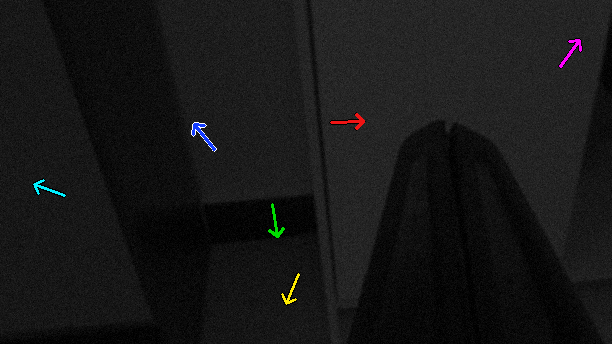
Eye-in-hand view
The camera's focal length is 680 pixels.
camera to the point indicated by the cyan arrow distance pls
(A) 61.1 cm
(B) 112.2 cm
A

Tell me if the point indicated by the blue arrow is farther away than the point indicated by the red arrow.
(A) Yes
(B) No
A

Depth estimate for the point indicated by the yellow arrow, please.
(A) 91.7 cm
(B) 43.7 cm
A

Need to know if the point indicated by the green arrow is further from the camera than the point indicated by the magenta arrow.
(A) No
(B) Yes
B

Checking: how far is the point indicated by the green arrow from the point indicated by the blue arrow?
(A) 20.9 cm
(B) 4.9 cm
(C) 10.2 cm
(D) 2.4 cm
A

